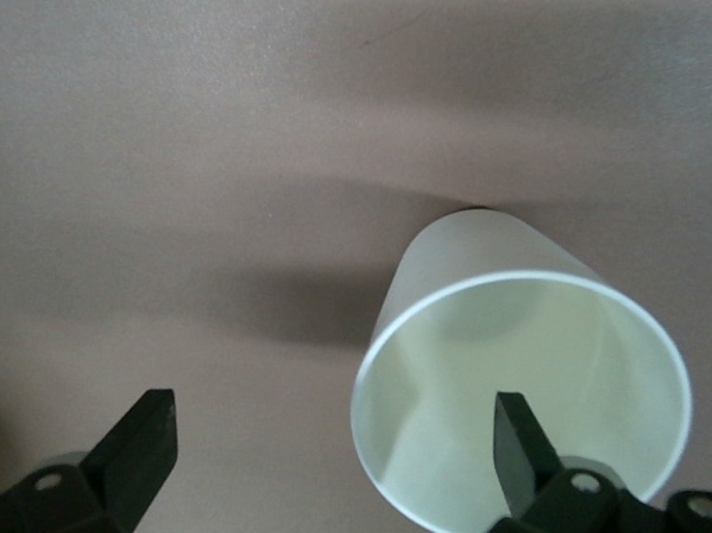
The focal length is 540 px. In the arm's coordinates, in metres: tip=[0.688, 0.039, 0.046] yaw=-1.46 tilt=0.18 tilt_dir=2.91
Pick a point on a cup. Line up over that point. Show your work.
Cup: pixel (475, 281)
Going straight down, the gripper lands at: (350, 339)
Offset right in the image ≈ 0.037 m
Offset up in the image ≈ 0.059 m
Image right, in the arm's axes = (cos(yaw), sin(yaw)) = (cos(-1.46), sin(-1.46)) = (0.111, -0.994)
Image up, in the arm's axes = (-sin(yaw), cos(yaw)) = (0.994, 0.111)
Move = offset right × image right + offset up × image up = 0.037 × (0.111, -0.994) + 0.059 × (0.994, 0.111) = (0.063, -0.030) m
New position = tip + move = (0.688, 0.039) + (0.063, -0.030) = (0.751, 0.009) m
Distance to move = √(0.063² + (-0.030)²) = 0.070 m
Lined up before moving (within 0.02 m)? 0.070 ≥ 0.02, so no
